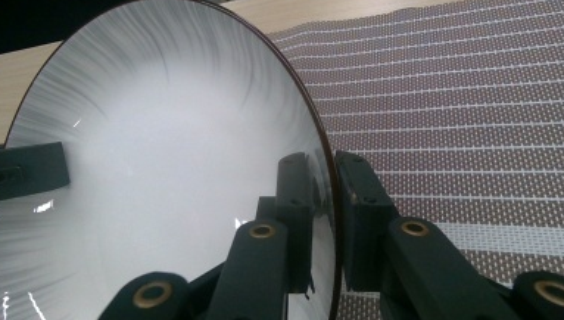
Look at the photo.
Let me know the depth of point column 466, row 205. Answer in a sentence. The estimated depth of point column 466, row 205 from the camera is 0.140 m.
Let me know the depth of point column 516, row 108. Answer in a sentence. The estimated depth of point column 516, row 108 from the camera is 0.156 m.
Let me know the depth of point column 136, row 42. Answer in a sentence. The estimated depth of point column 136, row 42 from the camera is 0.145 m.
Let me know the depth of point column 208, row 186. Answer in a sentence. The estimated depth of point column 208, row 186 from the camera is 0.163 m.
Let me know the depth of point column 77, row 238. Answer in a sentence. The estimated depth of point column 77, row 238 from the camera is 0.180 m.
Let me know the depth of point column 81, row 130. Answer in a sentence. The estimated depth of point column 81, row 130 from the camera is 0.175 m.
